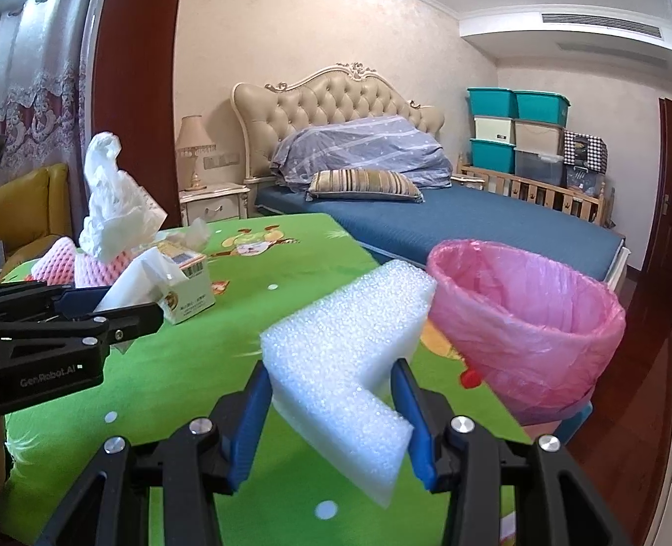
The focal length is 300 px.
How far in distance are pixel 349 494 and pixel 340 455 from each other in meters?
0.053

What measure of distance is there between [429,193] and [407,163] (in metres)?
0.345

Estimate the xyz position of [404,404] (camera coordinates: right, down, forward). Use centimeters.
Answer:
(2.3, 4.4, 9.3)

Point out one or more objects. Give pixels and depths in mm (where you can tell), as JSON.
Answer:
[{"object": "pink liner", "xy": [526, 324], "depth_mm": 195}, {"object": "L-shaped white foam block", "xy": [348, 358], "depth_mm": 99}, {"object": "blue bed", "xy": [457, 235]}]

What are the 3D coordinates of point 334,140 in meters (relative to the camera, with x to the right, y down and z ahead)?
(-0.010, -0.819, 1.767)

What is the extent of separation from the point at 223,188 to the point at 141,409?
1.801 metres

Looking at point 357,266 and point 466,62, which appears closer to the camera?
point 357,266

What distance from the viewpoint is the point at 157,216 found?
0.993 ft

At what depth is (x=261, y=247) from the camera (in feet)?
1.427

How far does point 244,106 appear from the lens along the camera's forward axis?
177.6 cm

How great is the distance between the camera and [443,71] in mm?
2690

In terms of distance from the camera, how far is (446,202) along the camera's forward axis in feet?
4.936

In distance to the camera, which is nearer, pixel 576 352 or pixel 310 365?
pixel 310 365

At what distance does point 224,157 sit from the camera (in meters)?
1.941

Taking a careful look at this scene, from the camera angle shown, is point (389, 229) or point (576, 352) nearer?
point (576, 352)

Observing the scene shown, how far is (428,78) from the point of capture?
2619 millimetres

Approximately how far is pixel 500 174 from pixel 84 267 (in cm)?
349.4

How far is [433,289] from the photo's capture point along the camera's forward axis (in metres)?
0.135
